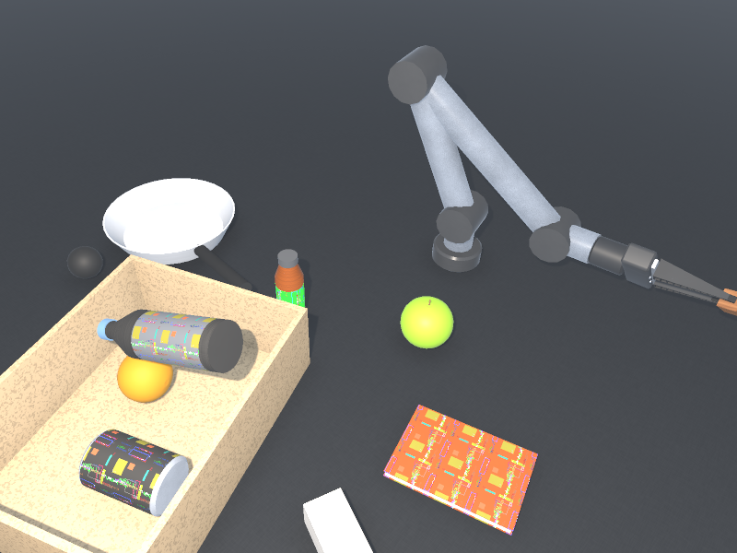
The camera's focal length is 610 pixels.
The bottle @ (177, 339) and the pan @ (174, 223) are 48.9 centimeters apart.
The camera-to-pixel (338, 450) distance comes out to 83.0 centimeters.
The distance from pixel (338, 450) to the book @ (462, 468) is 16.9 centimeters.
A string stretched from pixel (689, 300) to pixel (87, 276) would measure 105.6 centimeters.
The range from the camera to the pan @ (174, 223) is 118.5 centimeters.
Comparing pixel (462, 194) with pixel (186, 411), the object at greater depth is pixel (462, 194).
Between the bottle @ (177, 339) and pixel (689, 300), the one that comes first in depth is the bottle @ (177, 339).
